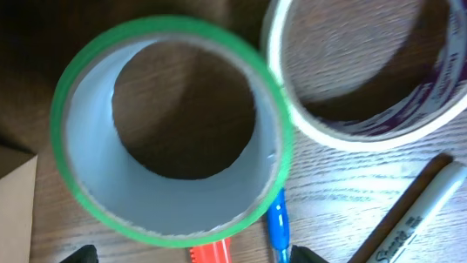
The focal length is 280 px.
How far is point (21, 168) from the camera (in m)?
0.151
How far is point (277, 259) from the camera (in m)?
0.176
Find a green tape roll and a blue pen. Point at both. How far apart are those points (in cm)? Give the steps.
Green tape roll: at (170, 212), depth ≈ 13.3 cm
Blue pen: at (277, 214), depth ≈ 16.0 cm
Gap across the image ≈ 5.9 cm
Depth gap = 16.0 − 13.3 = 2.7 cm
Straight-line distance = √(gap across the image² + depth gap²) = √(5.9² + 2.7²) = 6.5 cm
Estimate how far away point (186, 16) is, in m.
0.130
